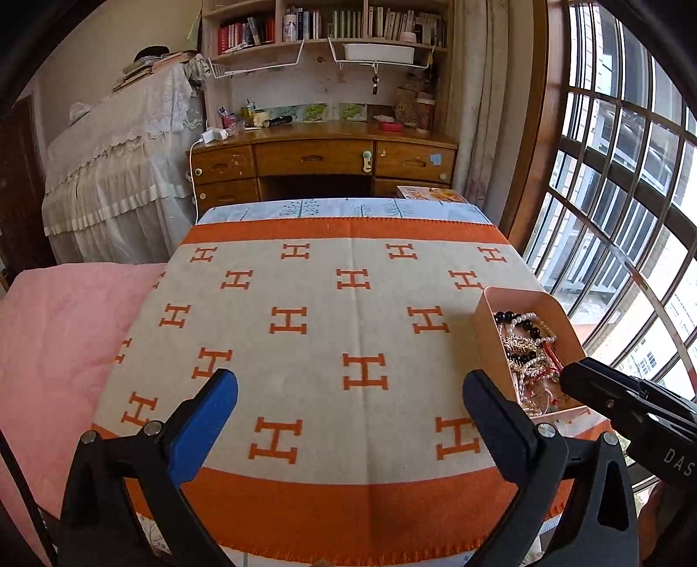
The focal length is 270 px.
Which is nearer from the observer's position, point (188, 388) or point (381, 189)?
point (188, 388)

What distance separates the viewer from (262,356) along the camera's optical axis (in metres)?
0.287

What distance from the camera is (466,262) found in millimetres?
416

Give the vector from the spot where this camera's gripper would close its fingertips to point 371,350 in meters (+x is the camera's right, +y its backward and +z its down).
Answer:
(0.028, -0.165, 0.027)

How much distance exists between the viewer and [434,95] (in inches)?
41.66

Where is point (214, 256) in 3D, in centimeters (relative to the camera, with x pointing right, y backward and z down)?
(-23.2, -42.7, -6.9)

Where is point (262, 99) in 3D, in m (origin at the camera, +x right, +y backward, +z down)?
(-0.487, -1.184, -1.134)

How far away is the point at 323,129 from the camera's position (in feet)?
3.389

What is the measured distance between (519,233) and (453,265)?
680 millimetres

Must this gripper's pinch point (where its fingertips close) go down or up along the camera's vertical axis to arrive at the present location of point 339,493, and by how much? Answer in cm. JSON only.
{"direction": "down", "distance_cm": 13.4}

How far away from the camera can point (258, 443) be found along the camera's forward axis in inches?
8.47

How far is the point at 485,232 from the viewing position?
49.7 centimetres

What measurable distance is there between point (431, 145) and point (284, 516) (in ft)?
3.797

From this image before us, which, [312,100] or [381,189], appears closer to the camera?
[381,189]

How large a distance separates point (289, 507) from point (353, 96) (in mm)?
1658

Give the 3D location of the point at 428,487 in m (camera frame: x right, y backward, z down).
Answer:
(0.072, -0.184, 0.169)

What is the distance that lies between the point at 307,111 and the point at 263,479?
1633 mm

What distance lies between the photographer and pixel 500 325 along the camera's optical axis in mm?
306

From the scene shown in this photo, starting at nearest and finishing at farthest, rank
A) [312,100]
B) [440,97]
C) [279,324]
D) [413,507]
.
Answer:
1. [413,507]
2. [279,324]
3. [440,97]
4. [312,100]

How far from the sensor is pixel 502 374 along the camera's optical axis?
0.749 ft

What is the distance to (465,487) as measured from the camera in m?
0.178

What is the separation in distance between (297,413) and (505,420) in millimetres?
210

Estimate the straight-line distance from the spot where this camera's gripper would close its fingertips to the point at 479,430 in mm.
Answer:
71

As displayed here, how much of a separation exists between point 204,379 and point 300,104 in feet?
5.048

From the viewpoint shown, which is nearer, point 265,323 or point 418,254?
point 265,323

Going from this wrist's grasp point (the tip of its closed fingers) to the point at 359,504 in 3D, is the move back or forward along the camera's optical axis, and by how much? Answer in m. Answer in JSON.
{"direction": "forward", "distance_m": 0.046}

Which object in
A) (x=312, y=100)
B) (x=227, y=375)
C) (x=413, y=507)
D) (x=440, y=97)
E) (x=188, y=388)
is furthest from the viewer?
(x=312, y=100)
